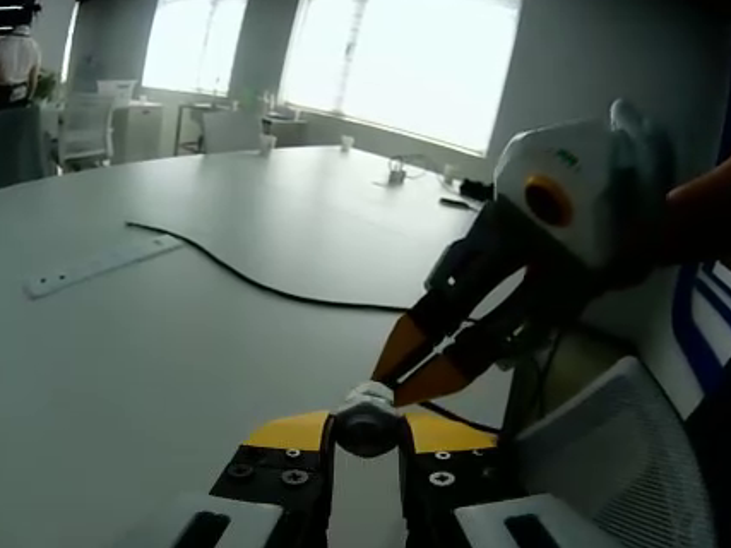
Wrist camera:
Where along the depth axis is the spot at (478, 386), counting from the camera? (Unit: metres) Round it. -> Around 0.44 m.
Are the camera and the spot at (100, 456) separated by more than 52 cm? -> No.
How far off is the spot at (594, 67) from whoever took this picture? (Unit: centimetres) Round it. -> I'd say 170 cm.
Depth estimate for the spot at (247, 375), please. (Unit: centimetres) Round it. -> The camera is 37 cm from the spot at (247, 375).
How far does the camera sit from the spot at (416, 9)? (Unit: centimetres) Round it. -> It's 221 cm away.
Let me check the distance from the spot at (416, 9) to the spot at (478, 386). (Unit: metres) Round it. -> Approximately 2.79 m.
